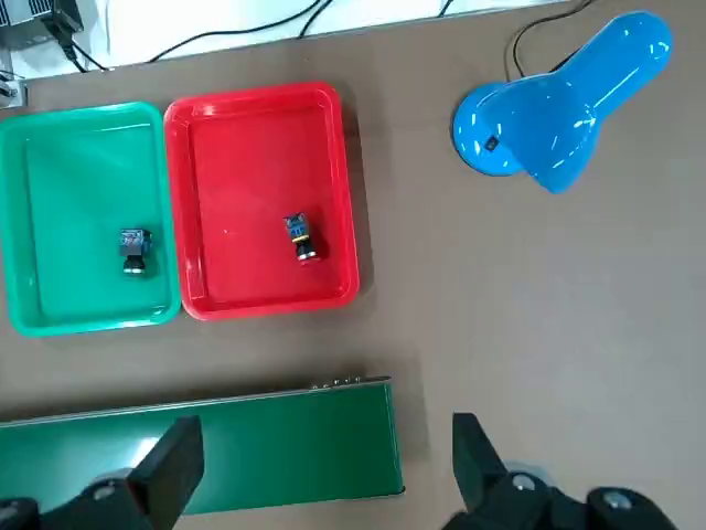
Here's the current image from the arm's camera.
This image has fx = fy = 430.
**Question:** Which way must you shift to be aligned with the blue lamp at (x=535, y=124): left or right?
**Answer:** I'd say right.

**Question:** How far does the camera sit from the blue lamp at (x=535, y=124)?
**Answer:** 34.2cm.

